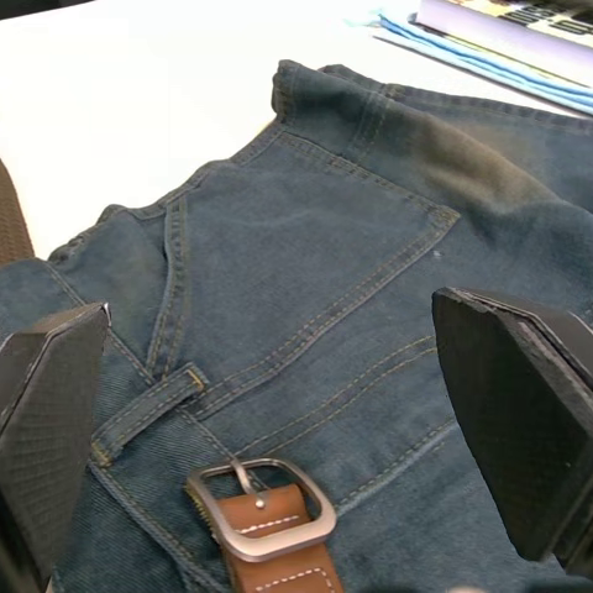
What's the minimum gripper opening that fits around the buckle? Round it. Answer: 4 centimeters
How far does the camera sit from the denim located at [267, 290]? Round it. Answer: 25 centimeters
